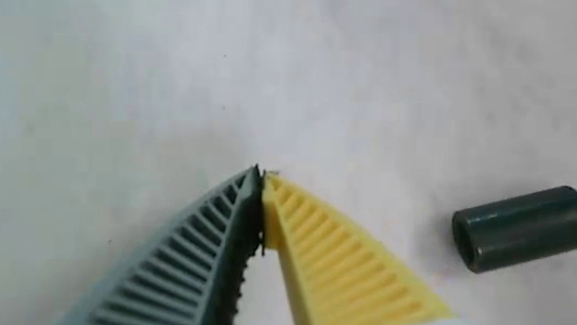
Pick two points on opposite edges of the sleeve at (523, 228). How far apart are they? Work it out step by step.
True size ≈ 1.7 cm
Edge pixels: (516, 197), (531, 260)
Size in pixels = √((531 - 516)² + (260 - 197)²) = 65 px
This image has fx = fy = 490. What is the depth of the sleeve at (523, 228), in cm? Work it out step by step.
Distance from the camera = focal length · true size / size in pixels = 490 · 1.7 / 65 = 12.8 cm
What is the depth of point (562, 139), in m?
0.149
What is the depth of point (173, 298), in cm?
8.9
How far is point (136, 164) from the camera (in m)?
0.157
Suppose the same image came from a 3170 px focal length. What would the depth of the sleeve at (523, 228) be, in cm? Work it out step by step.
Distance from the camera = focal length · true size / size in pixels = 3170 · 1.7 / 65 = 82.9 cm
